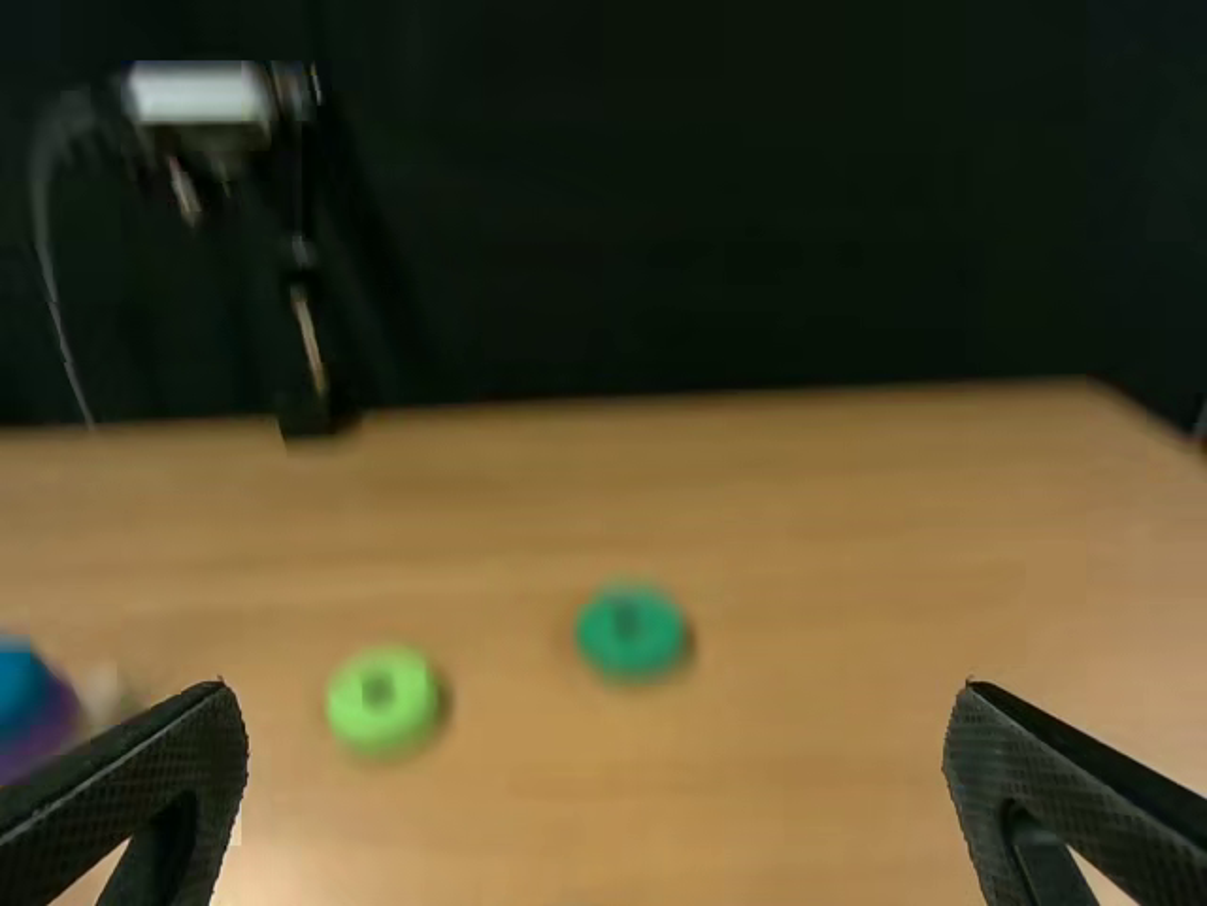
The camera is 29.1 centimetres above the tabletop.
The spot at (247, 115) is 25.7 centimetres above the tabletop.
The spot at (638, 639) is 2.0 centimetres above the tabletop.
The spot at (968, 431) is 0.0 centimetres above the tabletop.
